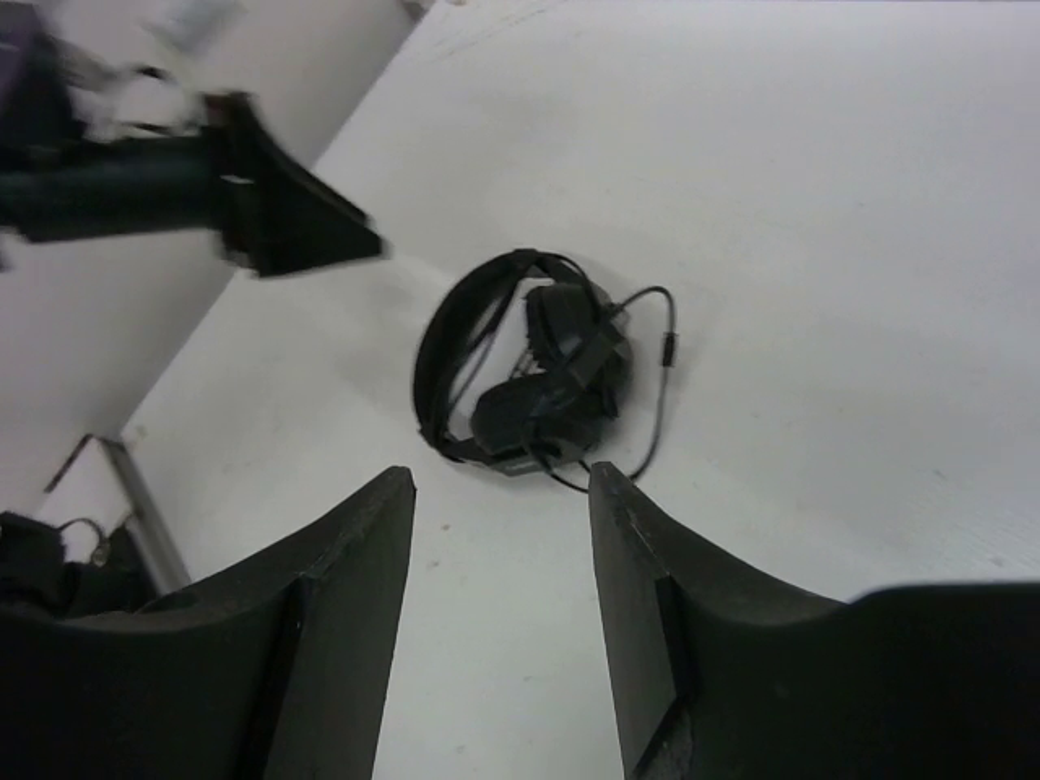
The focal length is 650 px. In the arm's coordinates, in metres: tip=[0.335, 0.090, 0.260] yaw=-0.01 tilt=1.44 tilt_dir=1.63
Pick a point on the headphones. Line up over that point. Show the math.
Headphones: at (540, 421)
Going straight down, the gripper lands at: (743, 644)
Offset right in the picture ~ -0.080 m
Offset up in the picture ~ 0.123 m
Picture right, in the arm's axes = (cos(yaw), sin(yaw)) = (cos(-0.01), sin(-0.01)) = (1.000, -0.010)
Picture up, in the arm's axes = (-sin(yaw), cos(yaw)) = (0.010, 1.000)
Move = offset right * picture right + offset up * picture up = -0.080 * (1.000, -0.010) + 0.123 * (0.010, 1.000) = (-0.079, 0.124) m
Goal = tip + move = (0.335, 0.090) + (-0.079, 0.124) = (0.256, 0.214) m
Distance to move = sqrt((-0.079)**2 + 0.124**2) = 0.147 m
Lined up before the move (within 0.02 m)? 0.147 >= 0.02, so no
